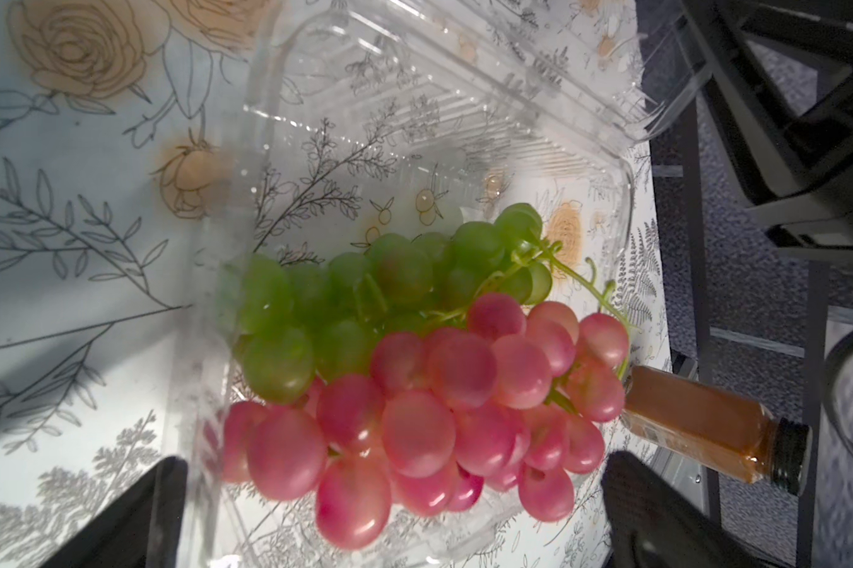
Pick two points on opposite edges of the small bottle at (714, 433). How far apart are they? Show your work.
Real size ≈ 5.1 cm
Edge pixels: (703, 464), (731, 392)
Size in pixels = √((731 - 703)² + (464 - 392)²) = 77 px
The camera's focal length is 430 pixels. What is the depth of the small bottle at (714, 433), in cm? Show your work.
Distance from the camera = focal length × real size / size in pixels = 430 × 5.1 / 77 = 28.5 cm
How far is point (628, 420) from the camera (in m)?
0.336
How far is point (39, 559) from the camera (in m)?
0.106
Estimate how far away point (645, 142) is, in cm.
32.7
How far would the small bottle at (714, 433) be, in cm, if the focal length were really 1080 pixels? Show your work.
Distance from the camera = focal length × real size / size in pixels = 1080 × 5.1 / 77 = 71.5 cm
